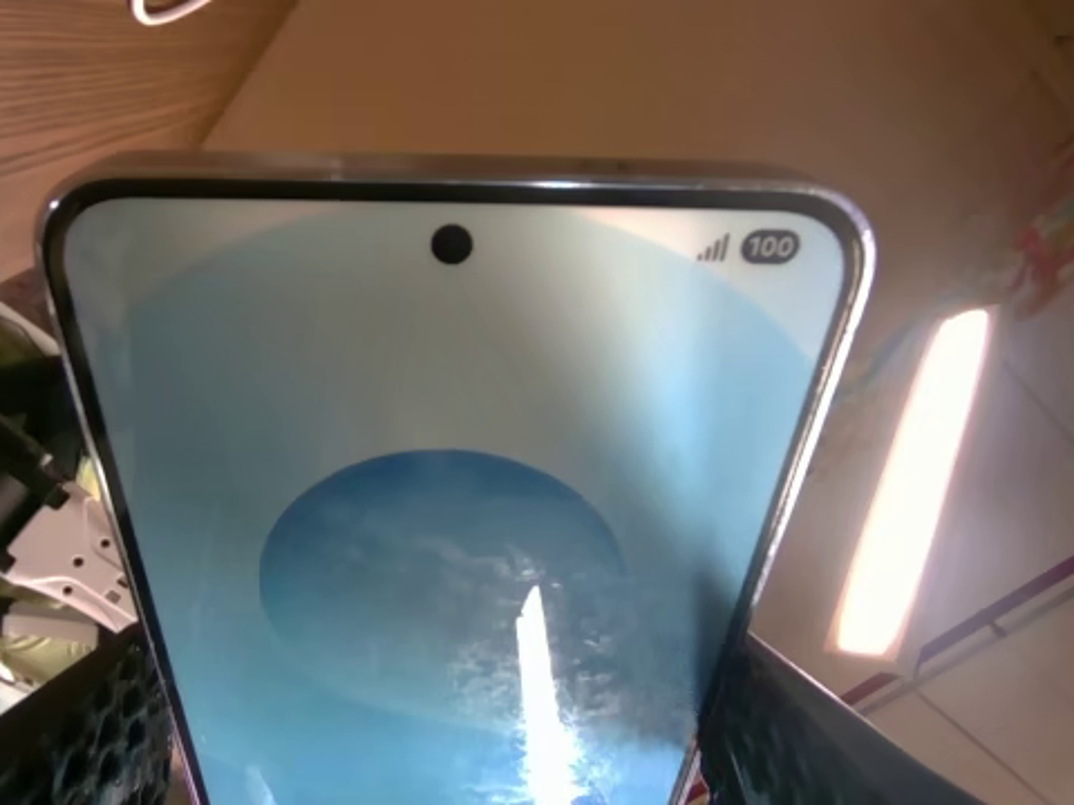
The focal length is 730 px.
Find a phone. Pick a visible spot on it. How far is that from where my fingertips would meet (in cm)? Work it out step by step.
Where the fingertips would meet: at (432, 662), depth ≈ 9.5 cm
Phone: at (455, 372), depth ≈ 6.5 cm
Ahead = object depth - fingertip depth = 6.5 - 9.5 = -3.0 cm
Right of the fingertips ≈ 0.2 cm
Down from the fingertips ≈ -3.7 cm
Distance = √(ahead² + right² + down²) = √((-3.0)² + 0.2² + (-3.7)²) = 4.8 cm
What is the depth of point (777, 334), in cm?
6.3
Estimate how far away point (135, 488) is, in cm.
7.3
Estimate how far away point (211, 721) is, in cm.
9.0
